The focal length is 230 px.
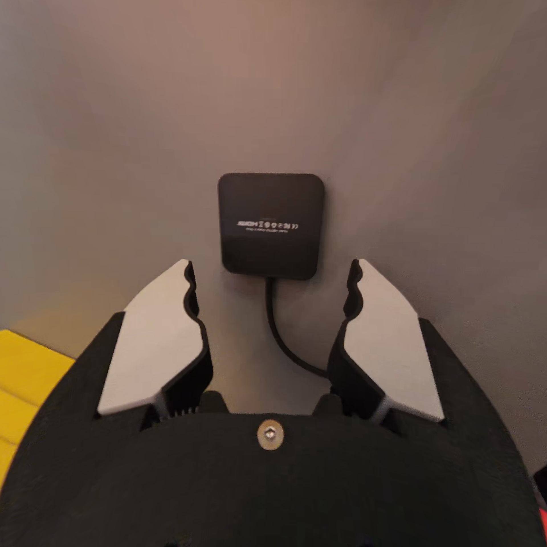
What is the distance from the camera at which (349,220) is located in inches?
5.35

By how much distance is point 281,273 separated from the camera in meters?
0.145

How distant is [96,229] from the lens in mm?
179

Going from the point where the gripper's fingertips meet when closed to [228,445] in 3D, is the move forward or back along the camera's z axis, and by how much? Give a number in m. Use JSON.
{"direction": "back", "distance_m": 0.096}

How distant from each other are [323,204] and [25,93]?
8.36 inches

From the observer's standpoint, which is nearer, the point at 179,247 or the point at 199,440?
the point at 199,440

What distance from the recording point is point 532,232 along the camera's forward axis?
117 millimetres

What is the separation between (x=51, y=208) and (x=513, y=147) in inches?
11.76

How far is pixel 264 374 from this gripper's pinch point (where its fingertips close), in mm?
104

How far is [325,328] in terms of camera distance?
16.4 centimetres

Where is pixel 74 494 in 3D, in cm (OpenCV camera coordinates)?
(-3.7, 4.1, 4.3)

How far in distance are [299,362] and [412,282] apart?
3.79 inches

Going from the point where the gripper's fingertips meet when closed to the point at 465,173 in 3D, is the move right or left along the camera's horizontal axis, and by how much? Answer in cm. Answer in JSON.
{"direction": "right", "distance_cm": 9.8}

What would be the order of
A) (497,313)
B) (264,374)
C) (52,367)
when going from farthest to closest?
(52,367)
(264,374)
(497,313)

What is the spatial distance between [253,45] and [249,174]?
6.2 cm

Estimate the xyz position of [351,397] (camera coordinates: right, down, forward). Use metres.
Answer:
(0.024, 0.038, 0.069)

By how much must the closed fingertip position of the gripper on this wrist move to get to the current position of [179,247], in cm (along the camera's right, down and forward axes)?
(-6.8, -1.1, 2.4)

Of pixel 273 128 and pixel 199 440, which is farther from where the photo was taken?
pixel 273 128

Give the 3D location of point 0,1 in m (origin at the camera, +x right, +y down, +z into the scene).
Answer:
(-0.164, -0.163, 0.138)

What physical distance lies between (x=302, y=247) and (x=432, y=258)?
0.247 ft

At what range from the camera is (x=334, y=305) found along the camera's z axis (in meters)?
0.156

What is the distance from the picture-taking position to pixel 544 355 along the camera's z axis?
0.447ft

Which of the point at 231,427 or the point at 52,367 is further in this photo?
the point at 52,367

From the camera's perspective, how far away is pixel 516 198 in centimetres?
11.4

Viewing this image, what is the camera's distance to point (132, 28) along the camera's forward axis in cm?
12.7

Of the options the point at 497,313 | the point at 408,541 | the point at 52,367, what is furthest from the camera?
the point at 52,367

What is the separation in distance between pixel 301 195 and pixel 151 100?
10.8 centimetres
